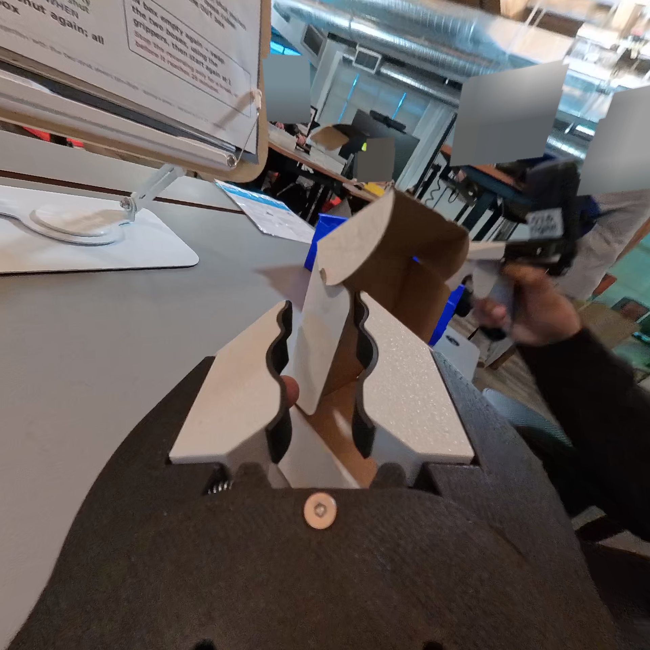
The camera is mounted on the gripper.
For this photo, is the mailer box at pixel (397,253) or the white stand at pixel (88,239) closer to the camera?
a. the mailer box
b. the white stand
a
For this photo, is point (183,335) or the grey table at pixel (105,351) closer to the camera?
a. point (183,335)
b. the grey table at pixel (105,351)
b
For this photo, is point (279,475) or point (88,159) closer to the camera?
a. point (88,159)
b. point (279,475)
b
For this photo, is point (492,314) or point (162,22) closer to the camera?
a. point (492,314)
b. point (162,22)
b
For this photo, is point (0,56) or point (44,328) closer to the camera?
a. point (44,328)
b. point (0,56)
b
